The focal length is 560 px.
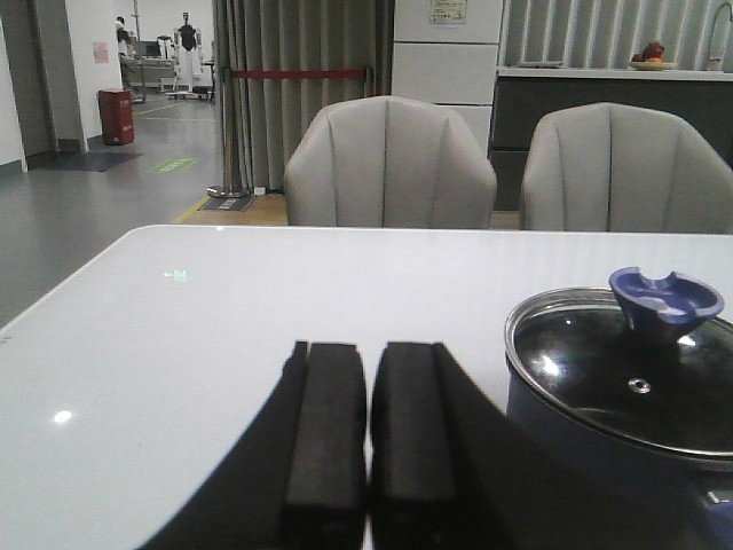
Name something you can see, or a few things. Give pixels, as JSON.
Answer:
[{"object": "paper notice", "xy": [447, 10]}]

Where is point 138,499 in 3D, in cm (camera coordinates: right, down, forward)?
(-14.1, 15.3, 34.8)

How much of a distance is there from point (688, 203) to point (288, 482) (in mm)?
1343

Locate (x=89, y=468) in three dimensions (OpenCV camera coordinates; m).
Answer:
(-0.182, 0.143, 0.372)

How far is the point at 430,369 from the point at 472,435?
0.025m

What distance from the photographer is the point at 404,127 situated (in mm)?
1277

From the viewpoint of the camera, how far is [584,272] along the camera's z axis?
2.370 feet

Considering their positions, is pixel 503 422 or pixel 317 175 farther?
pixel 317 175

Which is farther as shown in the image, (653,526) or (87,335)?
(87,335)

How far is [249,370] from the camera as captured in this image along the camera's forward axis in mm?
488

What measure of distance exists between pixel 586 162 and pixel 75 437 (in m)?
1.154

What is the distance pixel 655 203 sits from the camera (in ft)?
4.110

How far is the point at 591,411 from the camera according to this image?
29.3 centimetres

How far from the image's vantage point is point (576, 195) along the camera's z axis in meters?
1.260

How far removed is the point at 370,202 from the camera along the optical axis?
4.207 ft

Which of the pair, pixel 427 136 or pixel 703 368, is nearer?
pixel 703 368

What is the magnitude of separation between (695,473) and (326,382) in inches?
9.66

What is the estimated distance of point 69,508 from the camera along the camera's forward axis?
1.116ft
